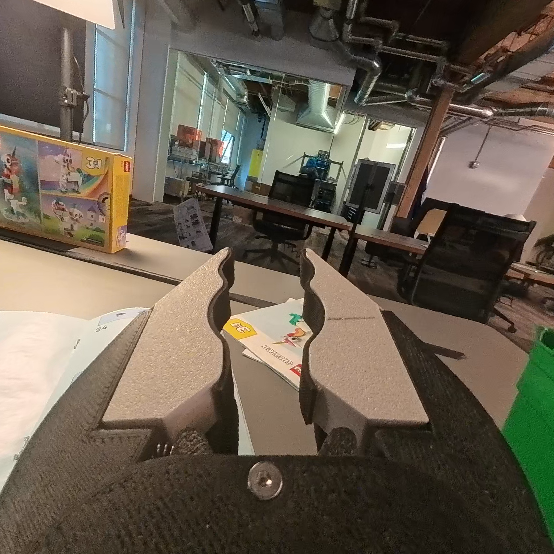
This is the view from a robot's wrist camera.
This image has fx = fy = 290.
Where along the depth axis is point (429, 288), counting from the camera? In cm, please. 187.1 cm
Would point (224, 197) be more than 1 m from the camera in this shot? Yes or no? yes
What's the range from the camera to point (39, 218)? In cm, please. 41.6 cm
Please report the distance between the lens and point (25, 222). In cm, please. 41.8 cm
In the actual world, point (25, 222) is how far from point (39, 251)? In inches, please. 3.0 in
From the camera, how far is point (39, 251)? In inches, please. 15.0 in
